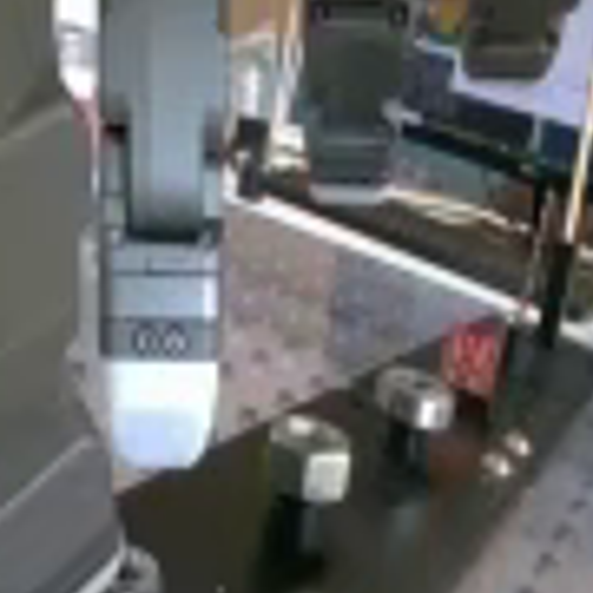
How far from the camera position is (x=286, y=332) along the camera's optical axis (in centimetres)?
37.1

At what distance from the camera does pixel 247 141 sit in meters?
1.305

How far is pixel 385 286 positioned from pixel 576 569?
265mm

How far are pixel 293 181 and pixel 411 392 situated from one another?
923 millimetres

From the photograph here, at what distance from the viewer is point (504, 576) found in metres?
0.229

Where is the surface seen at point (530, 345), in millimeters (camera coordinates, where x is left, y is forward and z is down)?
(-109, 418, 18)

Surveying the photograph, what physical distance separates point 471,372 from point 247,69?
1.134m

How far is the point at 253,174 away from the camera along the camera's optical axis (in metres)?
1.068

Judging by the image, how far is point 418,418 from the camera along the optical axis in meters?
0.257

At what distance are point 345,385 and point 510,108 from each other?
0.936 m

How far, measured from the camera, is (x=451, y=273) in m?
0.994

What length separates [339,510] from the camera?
21.9 cm

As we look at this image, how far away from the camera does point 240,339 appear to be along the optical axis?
0.347m

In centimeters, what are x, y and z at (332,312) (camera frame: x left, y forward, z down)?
(-1.7, 42.1, 0.6)

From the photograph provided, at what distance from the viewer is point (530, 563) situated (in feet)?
0.780

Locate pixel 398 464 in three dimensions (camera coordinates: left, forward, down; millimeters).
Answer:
(-29, 255, 36)
